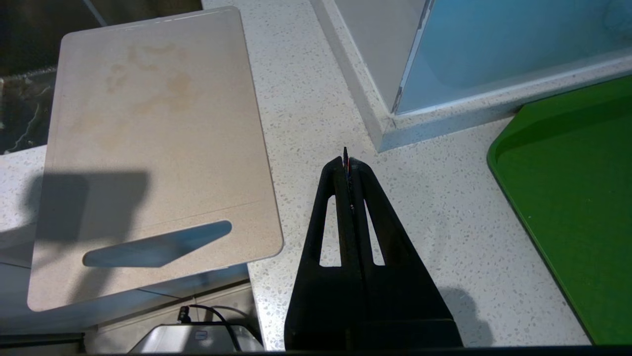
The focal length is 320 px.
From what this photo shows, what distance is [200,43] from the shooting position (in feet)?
1.429

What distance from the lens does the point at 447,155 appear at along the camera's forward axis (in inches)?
14.32

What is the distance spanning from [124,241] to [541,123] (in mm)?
473

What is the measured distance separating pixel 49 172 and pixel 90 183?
2.01 inches

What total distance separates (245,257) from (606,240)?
14.37 inches

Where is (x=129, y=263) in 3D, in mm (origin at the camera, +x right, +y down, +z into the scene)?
(-187, 86, 309)

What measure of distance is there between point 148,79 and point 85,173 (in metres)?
0.141

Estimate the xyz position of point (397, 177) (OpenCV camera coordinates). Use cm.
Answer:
(8.8, 0.0, 35.1)

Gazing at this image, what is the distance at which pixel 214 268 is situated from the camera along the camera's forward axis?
305mm

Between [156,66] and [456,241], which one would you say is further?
[156,66]

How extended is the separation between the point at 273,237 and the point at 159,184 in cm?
13.9

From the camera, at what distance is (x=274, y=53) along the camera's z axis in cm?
43.6

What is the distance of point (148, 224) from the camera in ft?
1.054

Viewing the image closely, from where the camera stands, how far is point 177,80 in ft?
1.326

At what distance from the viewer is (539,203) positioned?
33.5 centimetres

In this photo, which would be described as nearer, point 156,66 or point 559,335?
point 559,335

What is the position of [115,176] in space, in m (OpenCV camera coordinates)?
(-0.223, -0.001, 0.344)

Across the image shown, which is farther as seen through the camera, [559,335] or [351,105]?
[351,105]

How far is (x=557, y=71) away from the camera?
36.1 centimetres

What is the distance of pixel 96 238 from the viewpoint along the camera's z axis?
0.315 metres

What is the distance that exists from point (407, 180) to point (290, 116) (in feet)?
0.516
